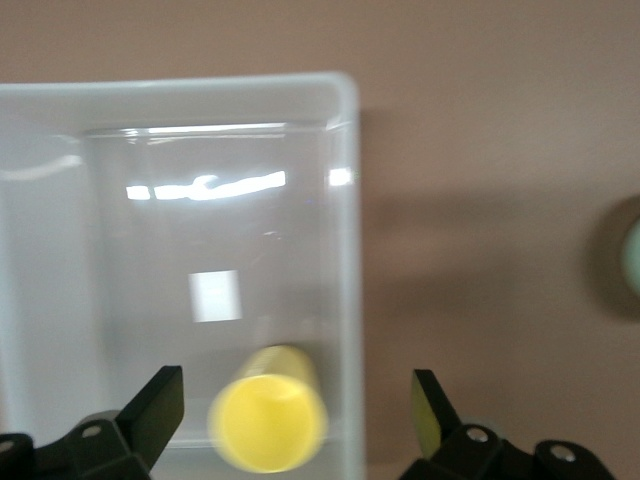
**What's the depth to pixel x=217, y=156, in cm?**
34.2

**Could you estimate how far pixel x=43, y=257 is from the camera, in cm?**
29.8

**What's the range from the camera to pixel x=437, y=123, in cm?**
34.0

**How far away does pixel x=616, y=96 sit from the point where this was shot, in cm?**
33.8

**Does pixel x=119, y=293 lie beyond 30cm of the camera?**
Yes

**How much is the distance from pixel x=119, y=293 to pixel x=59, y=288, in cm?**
5.1

